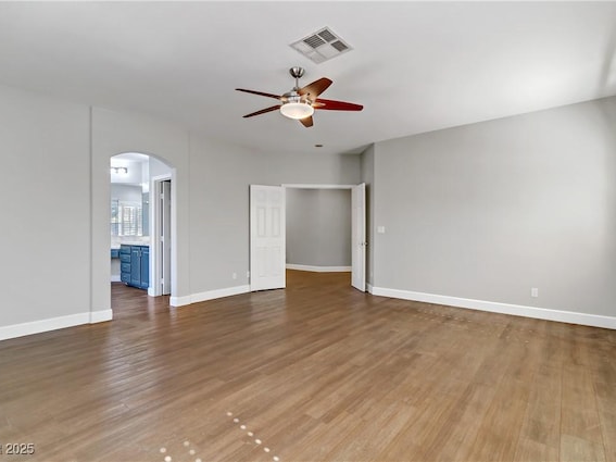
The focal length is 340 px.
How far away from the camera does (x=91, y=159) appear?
455 cm

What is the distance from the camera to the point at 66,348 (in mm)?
3613

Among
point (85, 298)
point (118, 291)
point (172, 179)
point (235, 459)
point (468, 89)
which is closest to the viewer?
point (235, 459)

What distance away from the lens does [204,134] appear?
584cm

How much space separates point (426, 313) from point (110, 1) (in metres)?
4.87

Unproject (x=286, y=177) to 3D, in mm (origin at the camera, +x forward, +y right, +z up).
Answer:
(7124, -448, 1118)

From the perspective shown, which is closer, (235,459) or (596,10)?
(235,459)

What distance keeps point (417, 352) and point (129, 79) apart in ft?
13.6

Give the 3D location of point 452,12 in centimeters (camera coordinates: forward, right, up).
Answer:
(243, 106, 159)

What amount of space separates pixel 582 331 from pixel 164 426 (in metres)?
4.64

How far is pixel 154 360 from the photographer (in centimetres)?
330

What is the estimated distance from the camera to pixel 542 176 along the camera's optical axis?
176 inches

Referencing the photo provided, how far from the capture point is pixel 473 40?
2.79 metres

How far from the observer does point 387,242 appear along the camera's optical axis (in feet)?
20.0

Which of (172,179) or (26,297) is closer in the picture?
(26,297)

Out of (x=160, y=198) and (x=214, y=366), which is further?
(x=160, y=198)

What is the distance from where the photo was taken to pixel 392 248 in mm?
6013

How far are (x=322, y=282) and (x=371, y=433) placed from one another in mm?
5808

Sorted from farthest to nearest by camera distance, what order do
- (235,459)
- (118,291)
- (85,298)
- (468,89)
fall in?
1. (118,291)
2. (85,298)
3. (468,89)
4. (235,459)

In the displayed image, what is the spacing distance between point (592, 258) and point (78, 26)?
5916mm

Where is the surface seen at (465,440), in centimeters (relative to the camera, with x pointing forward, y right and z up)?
(200, 95, -126)

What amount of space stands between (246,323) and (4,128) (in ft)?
11.6

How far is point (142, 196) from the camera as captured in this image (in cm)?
819
